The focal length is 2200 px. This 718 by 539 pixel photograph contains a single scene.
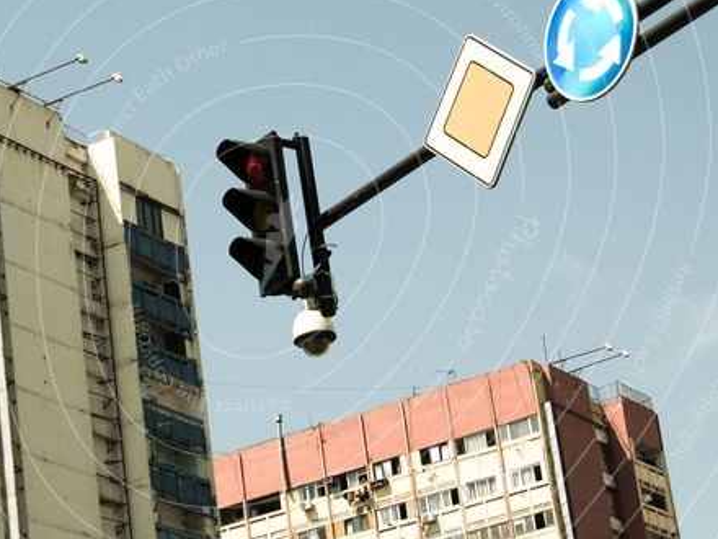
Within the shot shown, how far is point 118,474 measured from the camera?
67.0m

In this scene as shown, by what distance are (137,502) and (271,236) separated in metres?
51.6

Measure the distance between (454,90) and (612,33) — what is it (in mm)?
1424

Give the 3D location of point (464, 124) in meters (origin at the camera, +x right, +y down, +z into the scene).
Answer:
(0.72, -0.99, 15.13)

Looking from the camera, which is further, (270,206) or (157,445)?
(157,445)

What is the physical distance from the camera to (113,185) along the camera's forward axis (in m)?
71.3

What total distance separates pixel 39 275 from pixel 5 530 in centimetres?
871

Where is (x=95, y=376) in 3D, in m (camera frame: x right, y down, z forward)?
(-8.13, 3.30, 67.79)

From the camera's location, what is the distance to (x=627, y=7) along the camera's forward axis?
14.1 m

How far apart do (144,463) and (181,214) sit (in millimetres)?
10240

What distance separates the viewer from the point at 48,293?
67.3 metres

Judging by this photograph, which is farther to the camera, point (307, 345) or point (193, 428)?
point (193, 428)

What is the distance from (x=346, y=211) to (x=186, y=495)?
53.2m

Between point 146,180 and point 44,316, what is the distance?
7.92 metres

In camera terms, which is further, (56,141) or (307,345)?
(56,141)

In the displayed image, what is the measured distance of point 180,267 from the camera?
72.8m

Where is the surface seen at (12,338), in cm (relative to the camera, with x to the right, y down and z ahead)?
(-1032, 206, 6528)

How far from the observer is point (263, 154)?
16070 millimetres

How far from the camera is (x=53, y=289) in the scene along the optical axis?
67575 millimetres

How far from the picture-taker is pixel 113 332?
226ft

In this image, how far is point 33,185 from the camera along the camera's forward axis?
226 ft
